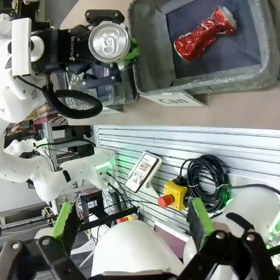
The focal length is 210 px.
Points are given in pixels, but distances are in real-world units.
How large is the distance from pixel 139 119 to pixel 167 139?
16.3cm

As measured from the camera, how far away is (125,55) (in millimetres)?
271

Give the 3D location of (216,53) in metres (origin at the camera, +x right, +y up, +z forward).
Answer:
(0.144, 0.160, 0.348)

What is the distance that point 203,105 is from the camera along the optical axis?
1.315ft

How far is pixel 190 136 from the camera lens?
0.63 meters

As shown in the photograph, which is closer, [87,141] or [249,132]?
[249,132]

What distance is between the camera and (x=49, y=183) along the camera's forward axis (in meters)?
0.88

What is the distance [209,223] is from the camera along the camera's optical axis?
115 millimetres

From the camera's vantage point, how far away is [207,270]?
0.08 metres

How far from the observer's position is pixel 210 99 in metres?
0.39

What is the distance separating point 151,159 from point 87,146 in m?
2.00

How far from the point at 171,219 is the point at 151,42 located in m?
0.60

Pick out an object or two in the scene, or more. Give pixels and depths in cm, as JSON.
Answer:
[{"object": "basket", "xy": [269, 52], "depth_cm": 21.3}, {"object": "held can", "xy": [109, 41], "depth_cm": 25.9}, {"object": "red can", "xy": [205, 32], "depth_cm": 31.3}]

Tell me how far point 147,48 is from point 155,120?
0.605 ft

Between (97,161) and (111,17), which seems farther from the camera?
(97,161)

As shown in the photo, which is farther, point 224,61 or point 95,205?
point 95,205

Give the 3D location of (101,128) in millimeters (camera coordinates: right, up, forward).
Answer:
(-208, 65, 1107)

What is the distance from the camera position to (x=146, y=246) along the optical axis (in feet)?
0.88
